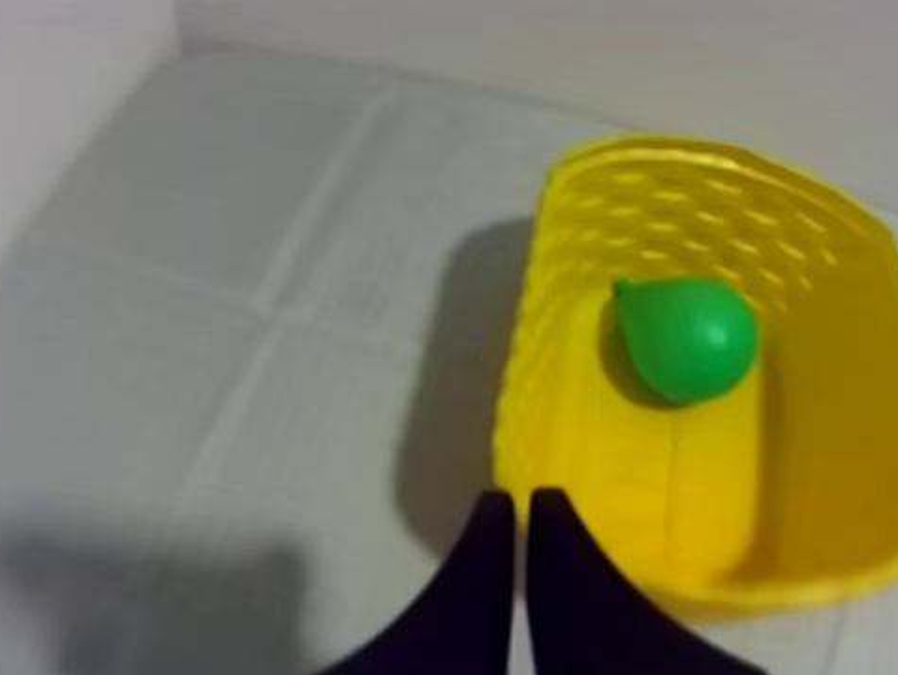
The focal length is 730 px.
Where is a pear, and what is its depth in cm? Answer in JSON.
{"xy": [686, 339], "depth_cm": 36.3}
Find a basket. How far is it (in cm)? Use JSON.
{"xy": [859, 470], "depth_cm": 31.2}
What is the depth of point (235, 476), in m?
0.356
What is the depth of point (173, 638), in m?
0.307
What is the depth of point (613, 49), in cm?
47.6
